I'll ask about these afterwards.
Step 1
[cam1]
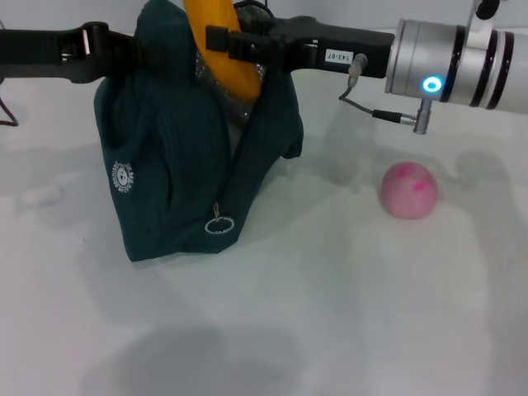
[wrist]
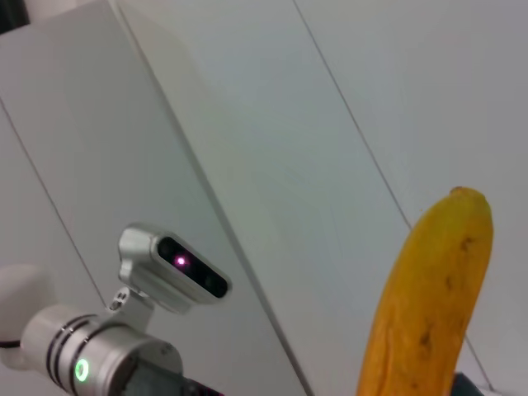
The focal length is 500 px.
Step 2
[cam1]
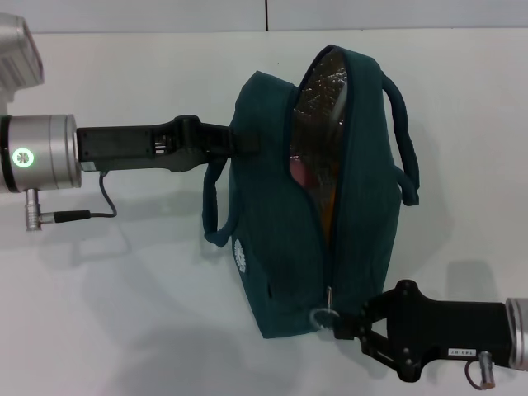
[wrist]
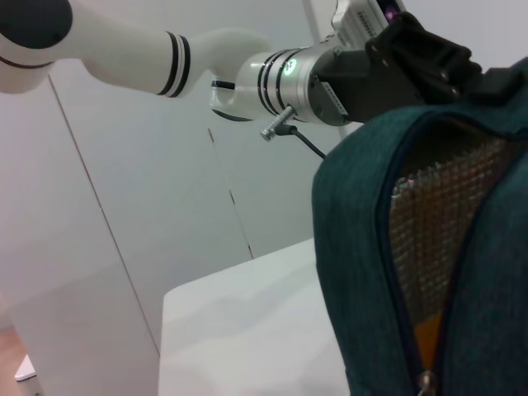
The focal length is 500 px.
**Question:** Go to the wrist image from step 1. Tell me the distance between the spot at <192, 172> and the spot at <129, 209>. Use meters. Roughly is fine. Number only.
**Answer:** 0.2

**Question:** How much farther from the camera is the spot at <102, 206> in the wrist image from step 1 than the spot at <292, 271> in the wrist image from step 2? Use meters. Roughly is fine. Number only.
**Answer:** 0.6

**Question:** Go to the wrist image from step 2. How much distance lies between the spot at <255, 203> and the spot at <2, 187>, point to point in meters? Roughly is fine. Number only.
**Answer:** 0.7

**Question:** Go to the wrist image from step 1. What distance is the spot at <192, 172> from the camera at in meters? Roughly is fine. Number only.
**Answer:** 1.3

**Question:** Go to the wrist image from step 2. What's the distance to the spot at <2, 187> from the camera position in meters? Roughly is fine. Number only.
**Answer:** 1.3

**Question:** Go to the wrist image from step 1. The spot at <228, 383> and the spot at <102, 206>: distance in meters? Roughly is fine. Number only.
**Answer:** 0.6

